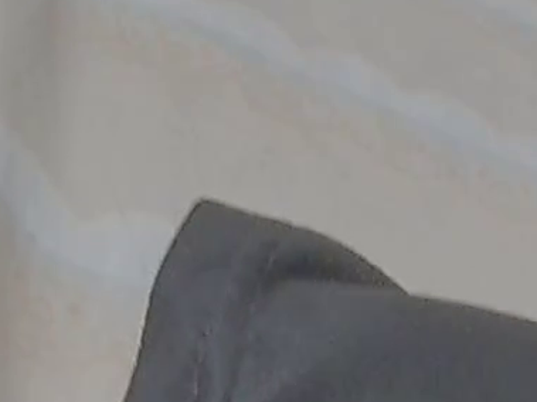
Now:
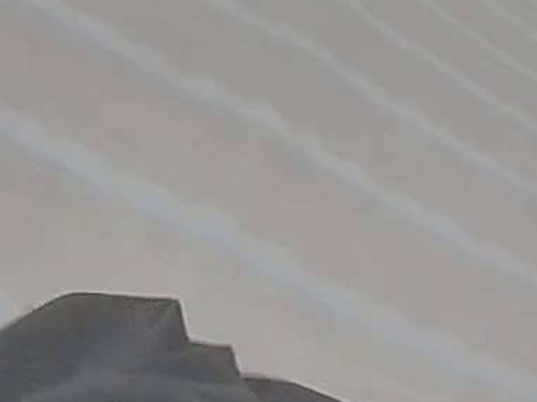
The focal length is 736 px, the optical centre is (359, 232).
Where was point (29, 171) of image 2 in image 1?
out of view
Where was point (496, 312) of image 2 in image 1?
out of view
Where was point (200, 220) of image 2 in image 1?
out of view
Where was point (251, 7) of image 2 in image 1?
out of view
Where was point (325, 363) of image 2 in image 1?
out of view
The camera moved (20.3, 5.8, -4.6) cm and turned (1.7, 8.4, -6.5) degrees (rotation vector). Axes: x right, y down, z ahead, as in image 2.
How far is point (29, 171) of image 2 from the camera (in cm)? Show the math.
In image 1: out of view, so can't triangulate
Depth by eye ≈ 25.5 cm
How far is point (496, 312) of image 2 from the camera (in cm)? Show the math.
In image 1: out of view, so can't triangulate
Depth by eye ≈ 35.9 cm
